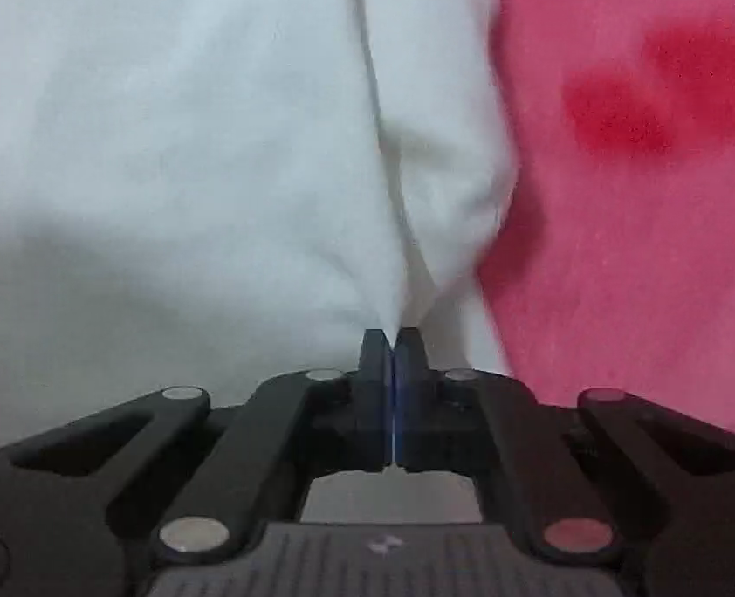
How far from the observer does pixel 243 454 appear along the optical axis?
0.252 feet

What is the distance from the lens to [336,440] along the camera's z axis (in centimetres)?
9.4

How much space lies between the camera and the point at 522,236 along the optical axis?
17.1 cm

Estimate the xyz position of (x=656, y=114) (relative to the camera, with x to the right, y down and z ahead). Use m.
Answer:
(0.084, -0.052, 0.169)

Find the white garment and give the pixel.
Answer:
(165, 106)

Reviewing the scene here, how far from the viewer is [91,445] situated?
0.256ft

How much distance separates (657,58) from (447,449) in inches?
5.61

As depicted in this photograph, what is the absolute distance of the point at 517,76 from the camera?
18.3cm

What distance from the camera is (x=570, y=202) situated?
0.173 meters

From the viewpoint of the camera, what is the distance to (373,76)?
0.167 meters

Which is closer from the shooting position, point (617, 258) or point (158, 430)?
point (158, 430)

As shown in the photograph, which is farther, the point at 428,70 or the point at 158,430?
the point at 428,70

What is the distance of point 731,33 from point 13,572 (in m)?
0.213

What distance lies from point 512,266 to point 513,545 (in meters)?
0.113

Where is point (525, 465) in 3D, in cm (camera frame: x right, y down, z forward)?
(1.9, 2.0, 7.5)

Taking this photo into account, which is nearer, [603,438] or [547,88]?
[603,438]

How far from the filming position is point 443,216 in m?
0.160

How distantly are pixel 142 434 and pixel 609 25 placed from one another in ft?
0.570
